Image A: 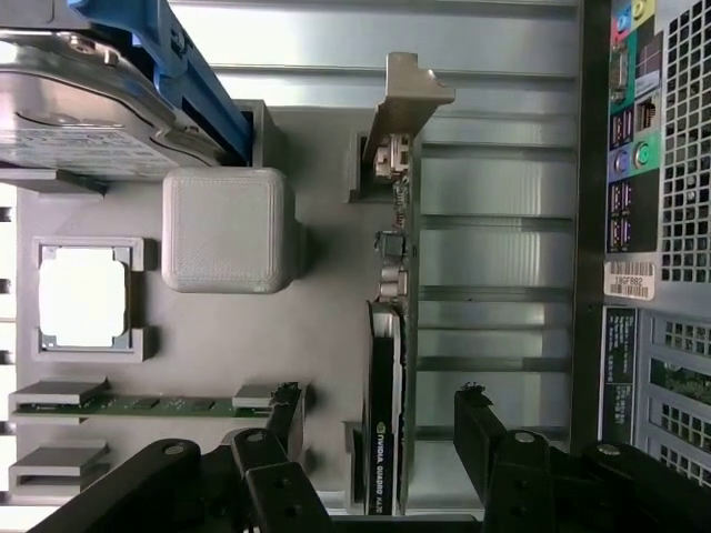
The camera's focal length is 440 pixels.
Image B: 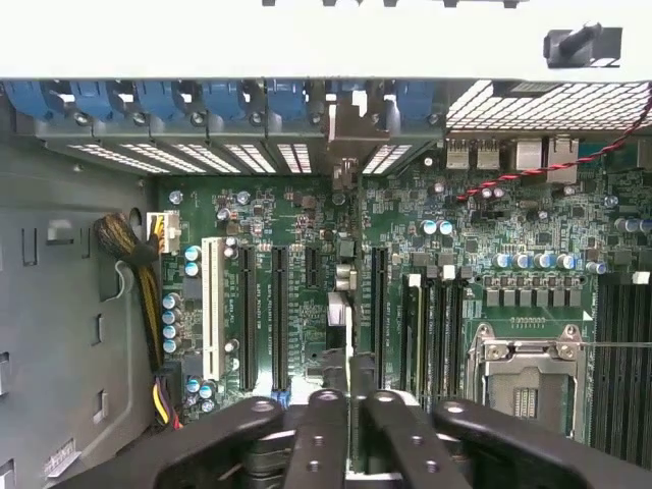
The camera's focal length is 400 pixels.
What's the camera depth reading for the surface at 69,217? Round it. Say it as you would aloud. Seventeen centimetres.
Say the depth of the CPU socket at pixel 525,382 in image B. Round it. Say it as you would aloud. Twenty-five centimetres.
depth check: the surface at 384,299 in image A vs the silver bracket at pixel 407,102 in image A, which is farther The surface at 384,299 in image A.
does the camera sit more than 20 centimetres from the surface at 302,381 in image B Yes.
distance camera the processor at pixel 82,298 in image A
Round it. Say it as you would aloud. Twenty-two centimetres.
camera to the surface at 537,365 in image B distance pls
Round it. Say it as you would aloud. Twenty-five centimetres.
